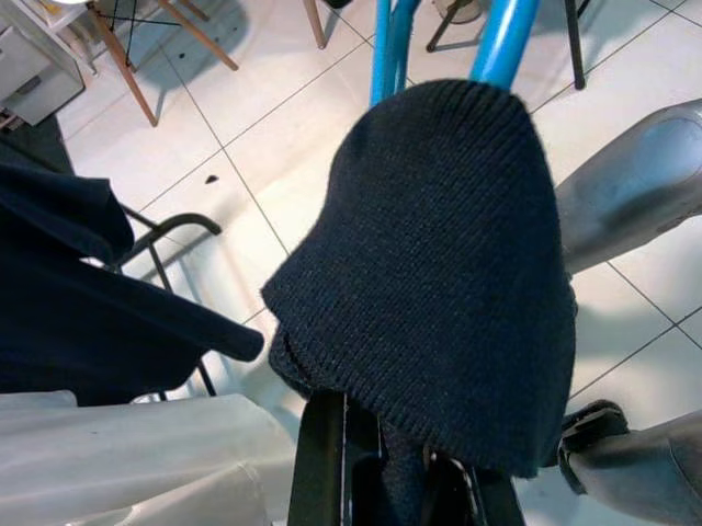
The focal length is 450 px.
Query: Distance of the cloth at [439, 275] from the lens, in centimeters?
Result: 6.8 cm.
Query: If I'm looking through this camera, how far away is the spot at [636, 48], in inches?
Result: Roughly 40.2 in.
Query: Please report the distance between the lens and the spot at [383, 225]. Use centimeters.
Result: 7.3 cm, roughly.
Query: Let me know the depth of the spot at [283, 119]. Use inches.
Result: 51.6 in, roughly.
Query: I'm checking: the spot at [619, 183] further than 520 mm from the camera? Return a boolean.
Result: False
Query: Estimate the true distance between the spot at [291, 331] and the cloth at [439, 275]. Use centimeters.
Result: It's about 2.6 cm.
